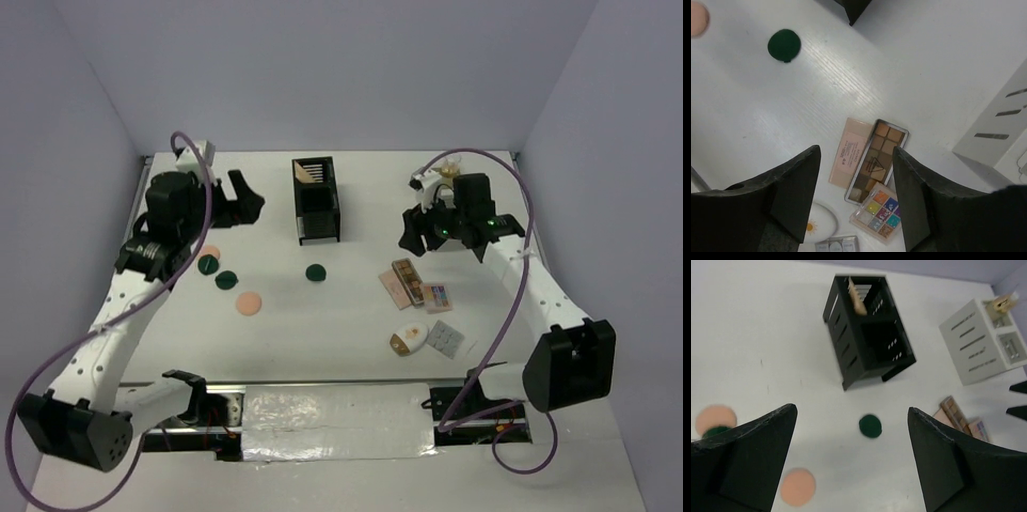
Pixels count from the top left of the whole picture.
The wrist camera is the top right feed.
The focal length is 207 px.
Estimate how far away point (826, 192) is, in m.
0.324
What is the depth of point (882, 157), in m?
0.297
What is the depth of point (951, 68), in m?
0.300
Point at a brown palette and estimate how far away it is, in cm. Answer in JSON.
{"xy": [877, 160], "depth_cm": 29.8}
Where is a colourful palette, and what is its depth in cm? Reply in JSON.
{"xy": [880, 210], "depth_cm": 29.5}
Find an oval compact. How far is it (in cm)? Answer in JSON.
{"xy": [820, 223], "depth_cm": 30.4}
